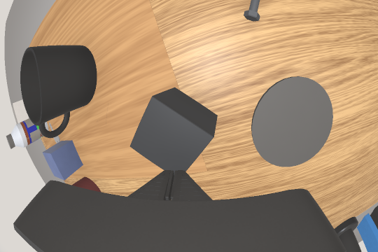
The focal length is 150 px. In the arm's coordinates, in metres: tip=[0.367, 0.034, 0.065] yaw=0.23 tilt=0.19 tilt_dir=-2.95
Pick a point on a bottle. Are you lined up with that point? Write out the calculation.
Bottle: at (28, 133)
Going straight down, the gripper lands at: (177, 167)
Error right in the image ≈ -0.339 m
Error up in the image ≈ -0.002 m
Image right, in the arm's axes = (cos(yaw), sin(yaw)) = (cos(0.23), sin(0.23)) = (0.974, 0.228)
Image up, in the arm's axes = (-sin(yaw), cos(yaw)) = (-0.228, 0.974)
Move = error right × image right + error up × image up = -0.339 × (0.974, 0.228) + (-0.002) × (-0.228, 0.974) = (-0.330, -0.079) m
Target = tip + move = (0.367, 0.034) + (-0.330, -0.079) = (0.037, -0.045) m
Length of the move = √((-0.330)² + (-0.079)²) = 0.339 m
Lined up (within 0.02 m)? 0.339 ≥ 0.02, so no
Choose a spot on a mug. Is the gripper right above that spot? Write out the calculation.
Mug: at (57, 83)
Going straight down, the gripper lands at: (177, 167)
Error right in the image ≈ -0.122 m
Error up in the image ≈ 0.077 m
Image right, in the arm's axes = (cos(yaw), sin(yaw)) = (cos(0.23), sin(0.23)) = (0.974, 0.228)
Image up, in the arm's axes = (-sin(yaw), cos(yaw)) = (-0.228, 0.974)
Move = error right × image right + error up × image up = -0.122 × (0.974, 0.228) + 0.077 × (-0.228, 0.974) = (-0.136, 0.047) m
Target = tip + move = (0.367, 0.034) + (-0.136, 0.047) = (0.231, 0.081) m
Length of the move = √((-0.136)² + 0.047²) = 0.144 m
Lined up (within 0.02 m)? 0.144 ≥ 0.02, so no
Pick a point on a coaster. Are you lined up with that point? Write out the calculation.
Coaster: at (292, 121)
Going straight down, the gripper lands at: (177, 167)
Error right in the image ≈ 0.103 m
Error up in the image ≈ 0.028 m
Image right, in the arm's axes = (cos(yaw), sin(yaw)) = (cos(0.23), sin(0.23)) = (0.974, 0.228)
Image up, in the arm's axes = (-sin(yaw), cos(yaw)) = (-0.228, 0.974)
Move = error right × image right + error up × image up = 0.103 × (0.974, 0.228) + 0.028 × (-0.228, 0.974) = (0.094, 0.051) m
Target = tip + move = (0.367, 0.034) + (0.094, 0.051) = (0.461, 0.085) m
Length of the move = √(0.094² + 0.051²) = 0.107 m
Lined up (within 0.02 m)? 0.107 ≥ 0.02, so no
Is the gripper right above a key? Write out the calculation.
Key: at (57, 138)
Going straight down, the gripper lands at: (177, 167)
Error right in the image ≈ -0.298 m
Error up in the image ≈ -0.031 m (measured in the arm's xy plane; from this camera angle, the point appears above the landing spot)
Image right, in the arm's axes = (cos(yaw), sin(yaw)) = (cos(0.23), sin(0.23)) = (0.974, 0.228)
Image up, in the arm's axes = (-sin(yaw), cos(yaw)) = (-0.228, 0.974)
Move = error right × image right + error up × image up = -0.298 × (0.974, 0.228) + (-0.031) × (-0.228, 0.974) = (-0.283, -0.098) m
Target = tip + move = (0.367, 0.034) + (-0.283, -0.098) = (0.084, -0.064) m
Length of the move = √((-0.283)² + (-0.098)²) = 0.299 m
Lined up (within 0.02 m)? 0.299 ≥ 0.02, so no
